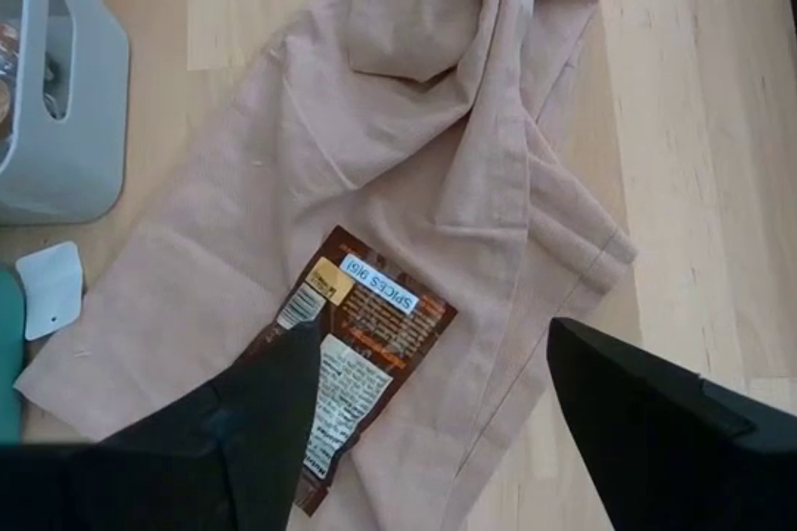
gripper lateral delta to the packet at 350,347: 2.8 centimeters to the left
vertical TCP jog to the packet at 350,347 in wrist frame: 6.6 centimeters down
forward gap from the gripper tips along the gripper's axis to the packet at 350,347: 11.2 centimeters
